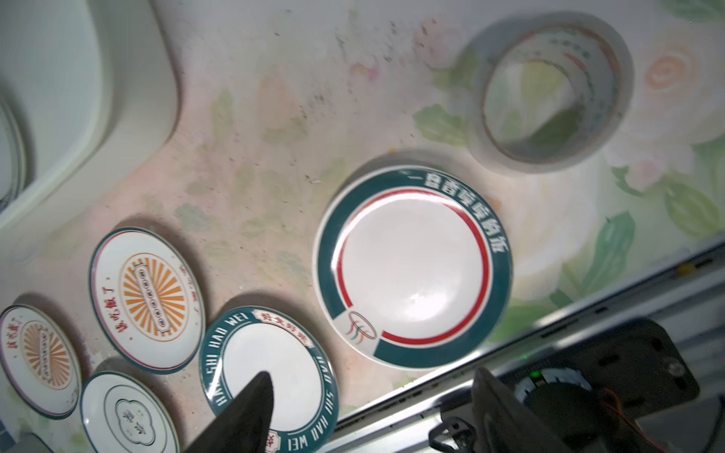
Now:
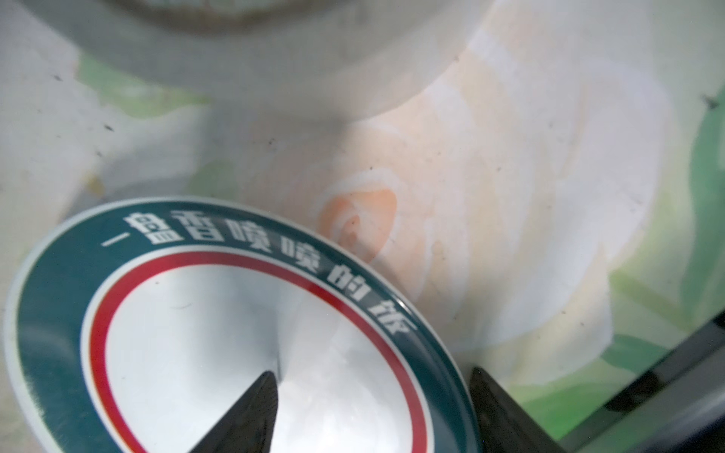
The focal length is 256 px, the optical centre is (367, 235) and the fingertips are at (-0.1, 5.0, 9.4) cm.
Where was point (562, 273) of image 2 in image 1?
[547, 257]
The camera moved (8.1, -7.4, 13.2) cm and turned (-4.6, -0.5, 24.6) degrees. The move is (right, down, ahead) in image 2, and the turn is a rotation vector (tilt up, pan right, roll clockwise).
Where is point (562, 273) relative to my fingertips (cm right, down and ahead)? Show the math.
In image 1: (547, 257)
Lens distortion: small
With the camera's turn undone = (547, 257) rotated by (4.6, 0.5, -24.6) degrees = (540, 159)
Shift in y = 159 − 273 = -114 px
Pixels from centre = 159 − 235 = -76 px
Depth = (focal length × move down − pixels from centre × move ahead) ÷ shift = (256 × (-7.4) − (-76) × 13.2) ÷ (-114) = (-1894.4 − (-1003.2)) ÷ (-114) = -891.2 ÷ (-114) = 7.8 cm
Right of the camera = (x − centre x) × depth ÷ focal length = (562 − 367) × 7.8 ÷ 256 = 5.9 cm
Down from the camera = (y − centre y) × depth ÷ focal length = (273 − 235) × 7.8 ÷ 256 = 1.2 cm
Offset = (right, down, depth) − fingertips = (5.9, 1.2, 7.8) − (-0.1, 5.0, 9.4) = (6.0, -3.8, -1.6) cm
Would the fingertips close on that exact spot? no
